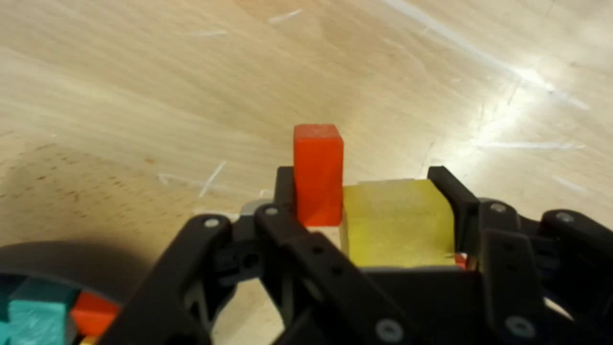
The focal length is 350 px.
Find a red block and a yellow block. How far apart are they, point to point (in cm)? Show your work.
Red block: pixel (319, 177), depth ≈ 14.9 cm
Yellow block: pixel (402, 223), depth ≈ 13.7 cm
Offset across the image ≈ 3.7 cm
Depth offset = 14.9 - 13.7 = 1.2 cm
Straight-line distance = √(offset across the image² + depth offset²) = √(3.7² + 1.2²) = 3.9 cm
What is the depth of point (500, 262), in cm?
8.8
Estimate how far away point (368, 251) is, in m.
0.138
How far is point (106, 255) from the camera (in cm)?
22.2
